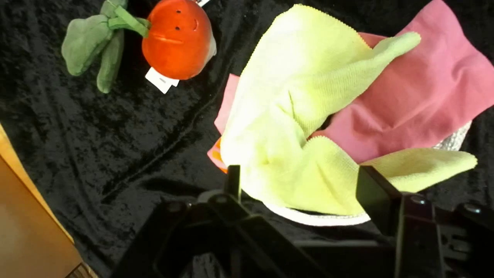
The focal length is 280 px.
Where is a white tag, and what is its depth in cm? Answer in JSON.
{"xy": [155, 80], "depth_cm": 36.4}
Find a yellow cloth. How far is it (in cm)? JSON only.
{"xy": [314, 66], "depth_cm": 26.6}
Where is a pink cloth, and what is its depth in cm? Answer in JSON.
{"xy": [431, 91], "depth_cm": 26.0}
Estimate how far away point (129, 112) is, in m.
0.389
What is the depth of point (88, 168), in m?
0.439
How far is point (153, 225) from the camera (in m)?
0.102
